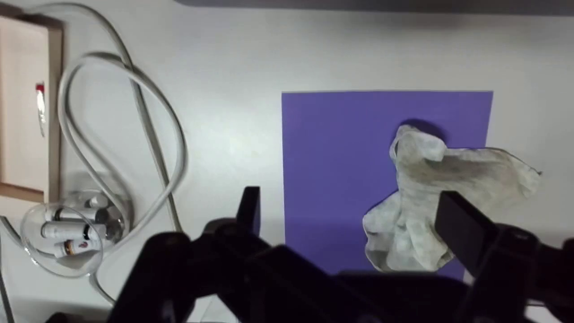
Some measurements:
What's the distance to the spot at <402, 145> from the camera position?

15.6in

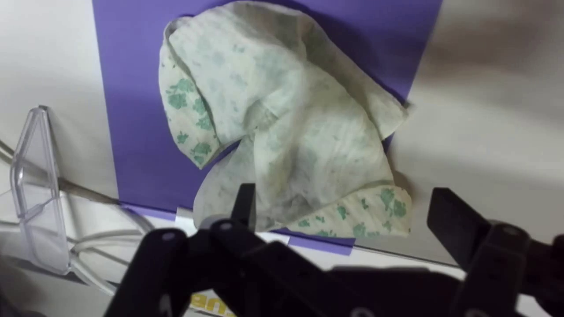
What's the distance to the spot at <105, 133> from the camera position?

12.4in

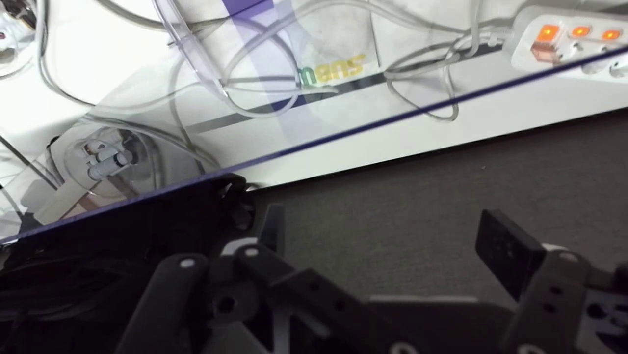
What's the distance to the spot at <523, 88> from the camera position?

22.6in

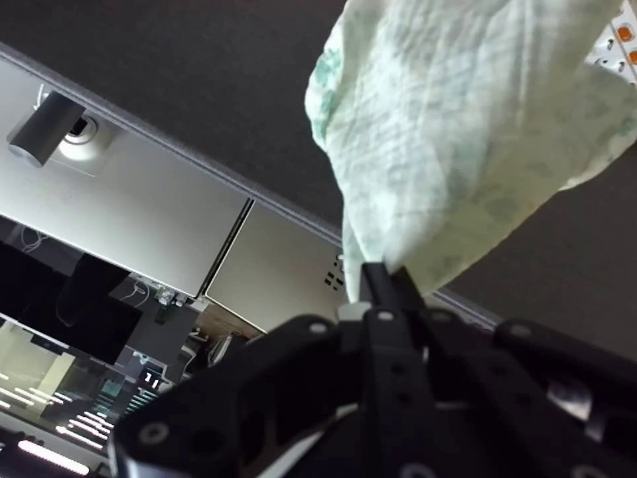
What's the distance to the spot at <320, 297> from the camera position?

33.8in

